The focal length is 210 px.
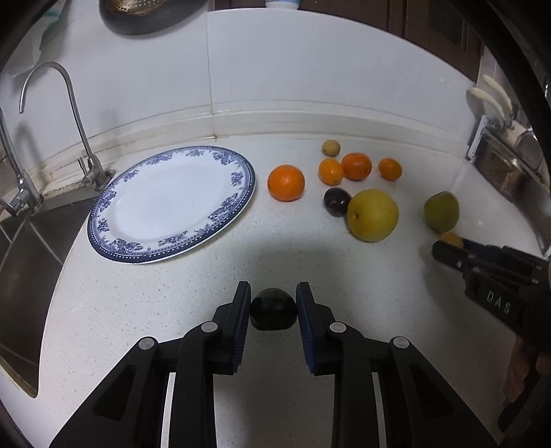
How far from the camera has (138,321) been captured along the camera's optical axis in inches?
5.13

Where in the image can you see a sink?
(21, 248)

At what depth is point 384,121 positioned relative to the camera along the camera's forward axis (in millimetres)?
355

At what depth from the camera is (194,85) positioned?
28.1 centimetres

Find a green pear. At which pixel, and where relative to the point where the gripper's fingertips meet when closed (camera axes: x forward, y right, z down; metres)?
(442,211), offset (0.049, 0.188, -0.059)

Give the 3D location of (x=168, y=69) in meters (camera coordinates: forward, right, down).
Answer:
(0.245, -0.177, -0.278)

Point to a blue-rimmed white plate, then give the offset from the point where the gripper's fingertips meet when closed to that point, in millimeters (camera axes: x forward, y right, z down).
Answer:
(138, 253), offset (29, -119, -17)

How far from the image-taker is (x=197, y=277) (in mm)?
161

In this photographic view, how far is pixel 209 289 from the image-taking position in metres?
0.155

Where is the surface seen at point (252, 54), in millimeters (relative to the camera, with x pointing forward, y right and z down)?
(256, -35, -294)

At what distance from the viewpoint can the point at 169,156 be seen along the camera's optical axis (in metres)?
0.283

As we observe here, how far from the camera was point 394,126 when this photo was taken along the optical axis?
1.183ft

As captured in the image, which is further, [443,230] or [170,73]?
[170,73]

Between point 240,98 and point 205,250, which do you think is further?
point 240,98

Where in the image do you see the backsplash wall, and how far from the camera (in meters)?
(276, 69), 0.281 meters

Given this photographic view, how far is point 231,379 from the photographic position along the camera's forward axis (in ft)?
0.363

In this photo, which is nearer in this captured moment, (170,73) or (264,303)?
(264,303)

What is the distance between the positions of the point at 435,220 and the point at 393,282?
0.102 meters

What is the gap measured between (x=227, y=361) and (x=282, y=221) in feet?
0.516

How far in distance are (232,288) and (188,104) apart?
1.090 feet

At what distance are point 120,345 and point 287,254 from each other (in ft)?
0.526

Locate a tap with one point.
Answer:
(74, 117)

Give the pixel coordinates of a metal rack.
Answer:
(506, 165)
